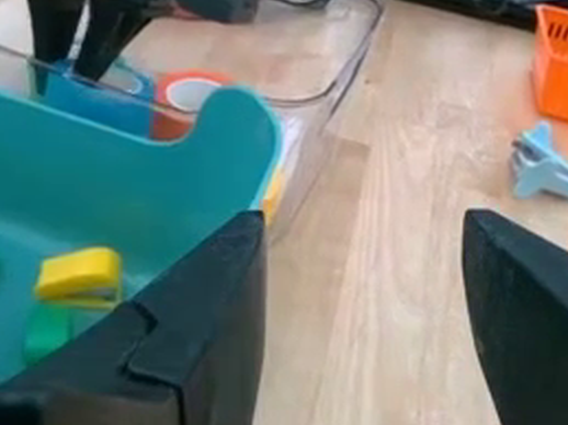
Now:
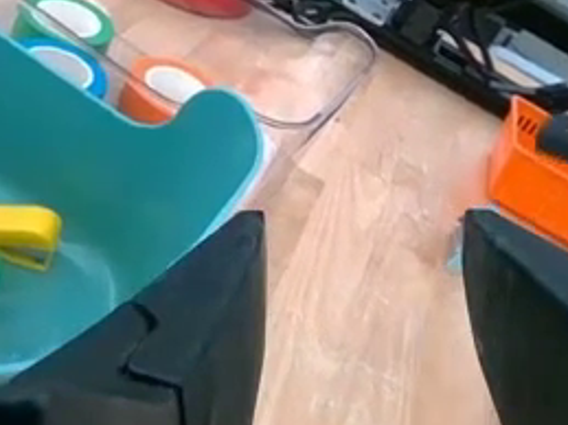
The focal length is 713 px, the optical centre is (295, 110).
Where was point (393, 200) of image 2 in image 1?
[443, 144]
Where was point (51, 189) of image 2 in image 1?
[102, 228]
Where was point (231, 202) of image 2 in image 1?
[259, 193]
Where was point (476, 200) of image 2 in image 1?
[527, 123]
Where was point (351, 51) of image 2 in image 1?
[361, 9]
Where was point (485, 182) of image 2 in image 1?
[533, 100]
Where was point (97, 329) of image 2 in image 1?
on the gripper
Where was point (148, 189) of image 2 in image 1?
[189, 202]
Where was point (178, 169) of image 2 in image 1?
[211, 175]
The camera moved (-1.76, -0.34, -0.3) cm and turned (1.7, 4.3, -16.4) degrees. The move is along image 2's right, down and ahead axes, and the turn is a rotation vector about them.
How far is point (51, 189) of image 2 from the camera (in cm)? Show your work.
In image 1: (102, 228)
Lens distortion: small
Corrected for the turn = (102, 228) rotated by (-1.7, -4.3, 16.4) degrees = (13, 184)
Shift in x = 13 - 51 = -38 px
Pixels from centre = 13 - 295 = -282 px
Depth = (focal length · move right - pixels from centre · move ahead) / shift = (713 · (-1.76) - (-282) · (-0.3)) / (-38) = (-1254.88 - 84.6) / (-38) = -1339.48 / (-38) = 35.2 cm
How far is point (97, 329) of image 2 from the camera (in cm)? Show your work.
In image 1: it moves with the camera, so can't triangulate
Estimated depth ≈ 6.8 cm
